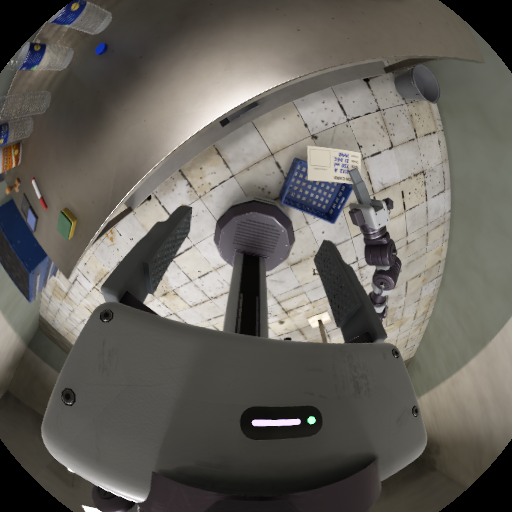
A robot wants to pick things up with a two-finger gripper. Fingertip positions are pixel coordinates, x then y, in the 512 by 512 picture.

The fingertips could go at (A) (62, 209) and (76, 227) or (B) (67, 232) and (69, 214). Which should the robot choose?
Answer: A

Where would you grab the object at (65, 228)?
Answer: [[64, 205], [77, 224]]

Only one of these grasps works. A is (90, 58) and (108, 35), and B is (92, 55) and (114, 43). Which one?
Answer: B

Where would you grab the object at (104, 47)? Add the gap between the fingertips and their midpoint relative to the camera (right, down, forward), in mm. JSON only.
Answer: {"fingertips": [[96, 58], [109, 39]], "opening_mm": 55, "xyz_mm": [-356, -480, 130]}

